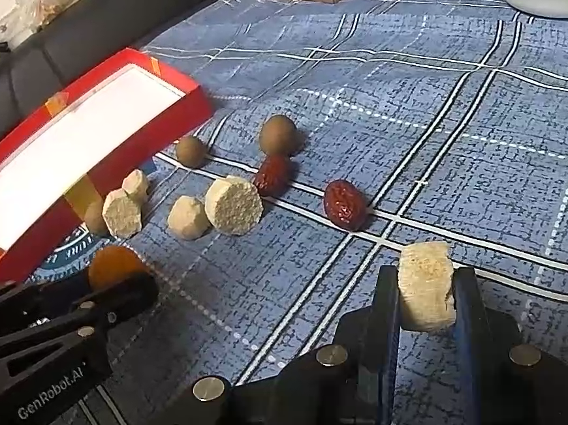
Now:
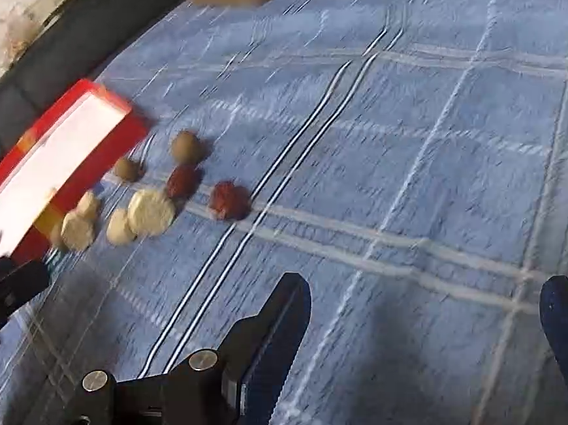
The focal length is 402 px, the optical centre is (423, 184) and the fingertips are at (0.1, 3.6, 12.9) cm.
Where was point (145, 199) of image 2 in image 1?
[233, 188]
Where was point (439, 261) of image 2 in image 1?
out of view
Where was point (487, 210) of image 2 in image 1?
out of view
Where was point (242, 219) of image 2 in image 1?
[365, 227]
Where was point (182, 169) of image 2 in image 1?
[274, 159]
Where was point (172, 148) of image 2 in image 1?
[258, 134]
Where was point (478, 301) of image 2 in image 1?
out of view
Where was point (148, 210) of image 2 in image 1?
[236, 202]
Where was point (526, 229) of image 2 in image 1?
out of view
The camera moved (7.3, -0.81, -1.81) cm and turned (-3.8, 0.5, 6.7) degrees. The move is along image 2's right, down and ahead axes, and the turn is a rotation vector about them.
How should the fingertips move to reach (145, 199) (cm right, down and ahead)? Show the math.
In image 1: (233, 188)
Lens distortion: too large to triangulate
Depth ≈ 20.0 cm
Right of the camera ≈ -16.8 cm
Down from the camera ≈ 0.9 cm
From the fingertips = (right, down, depth) - fingertips = (-16.8, 0.9, 20.0) - (0.1, 3.6, 12.9) = (-16.9, -2.7, 7.1) cm
Between the fingers? no
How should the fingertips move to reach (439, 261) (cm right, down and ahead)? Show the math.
In image 1: out of view, so can't triangulate
Depth ≈ 16.6 cm
Right of the camera = (x - centre x) * depth / focal length = (439 - 423) * 16.6 / 402 = 0.7 cm
Down from the camera = (y - centre y) * depth / focal length = (261 - 184) * 16.6 / 402 = 3.2 cm
From the fingertips = (right, down, depth) - fingertips = (0.7, 3.2, 16.6) - (0.1, 3.6, 12.9) = (0.6, -0.4, 3.7) cm
Between the fingers? no
